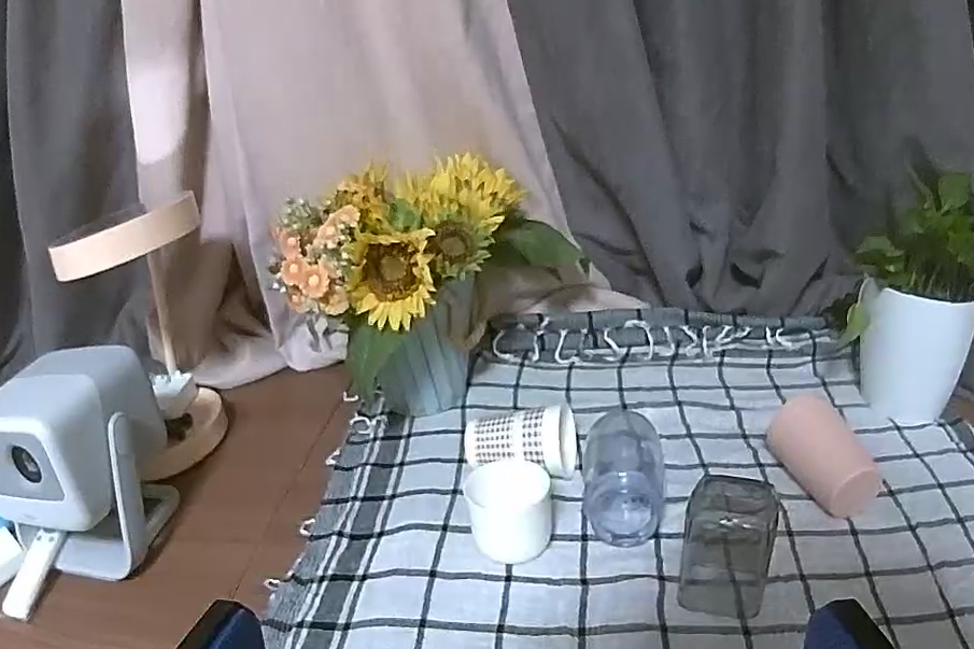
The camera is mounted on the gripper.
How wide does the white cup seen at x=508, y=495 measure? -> 6.3 centimetres
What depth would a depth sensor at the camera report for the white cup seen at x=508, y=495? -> 51.9 centimetres
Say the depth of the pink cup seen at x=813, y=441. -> 54.9 centimetres
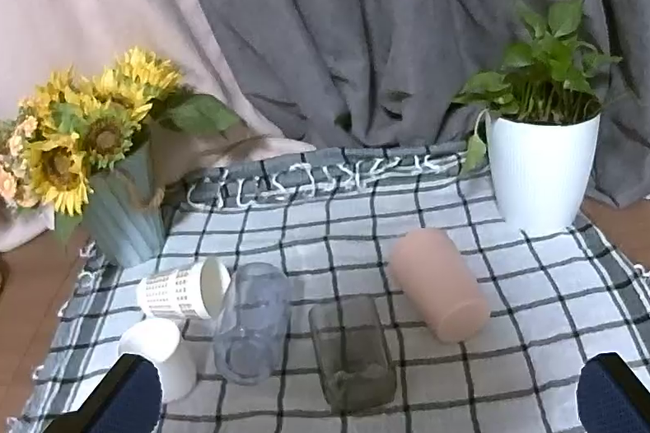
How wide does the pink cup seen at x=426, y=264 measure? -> 6.4 centimetres
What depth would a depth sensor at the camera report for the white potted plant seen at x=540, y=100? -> 54.5 centimetres
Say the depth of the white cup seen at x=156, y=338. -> 44.2 centimetres
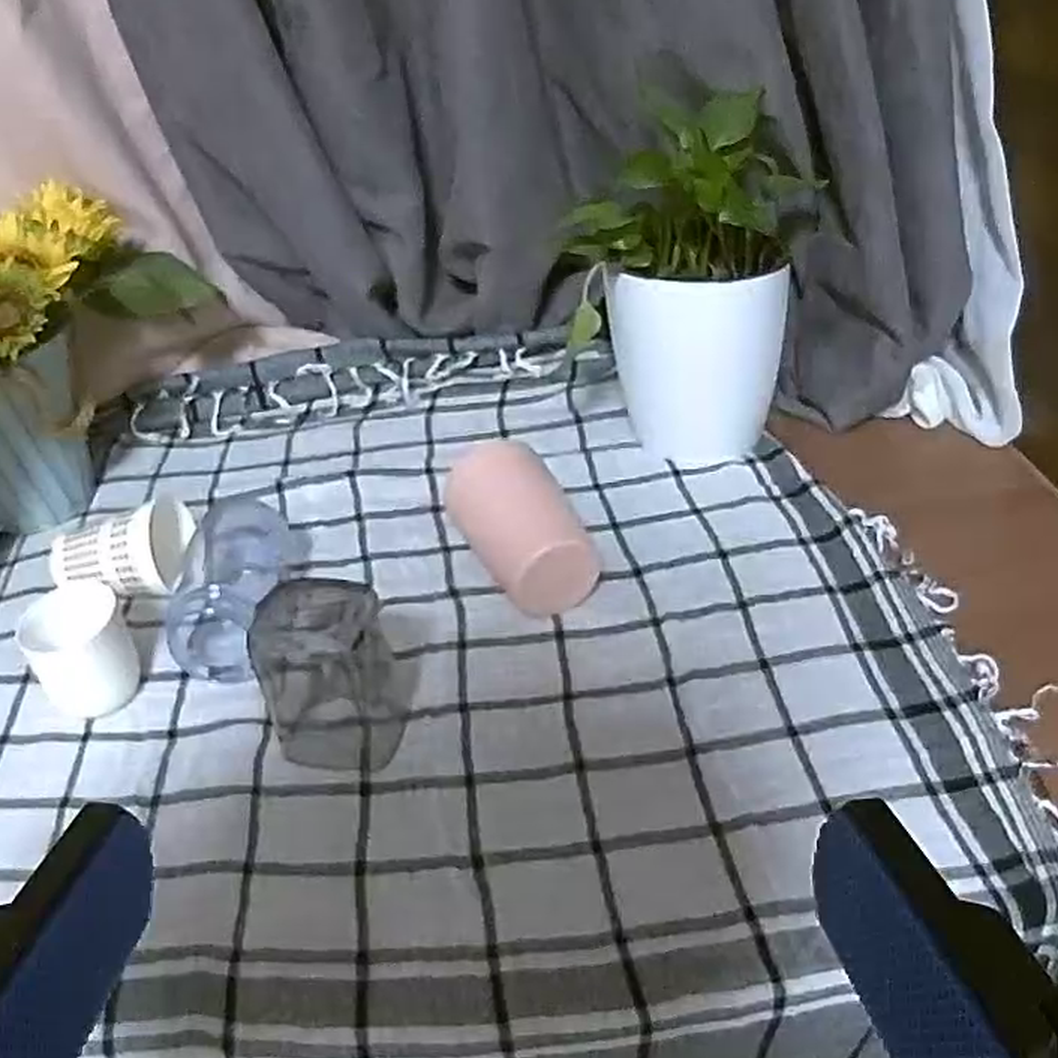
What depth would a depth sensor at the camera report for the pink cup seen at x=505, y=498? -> 57.4 centimetres
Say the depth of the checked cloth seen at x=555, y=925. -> 39.3 centimetres
